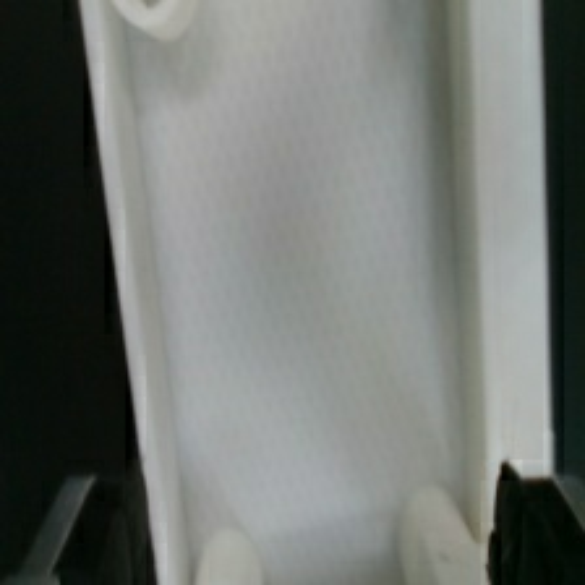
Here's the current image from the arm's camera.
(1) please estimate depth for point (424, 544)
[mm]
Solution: 180 mm.
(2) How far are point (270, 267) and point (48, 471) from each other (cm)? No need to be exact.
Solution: 12 cm.
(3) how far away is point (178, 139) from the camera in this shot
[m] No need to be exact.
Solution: 0.19 m.
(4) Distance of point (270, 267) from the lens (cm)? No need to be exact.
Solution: 19 cm.
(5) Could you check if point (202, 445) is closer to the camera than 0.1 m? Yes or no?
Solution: No.
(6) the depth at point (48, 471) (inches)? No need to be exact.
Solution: 8 in.
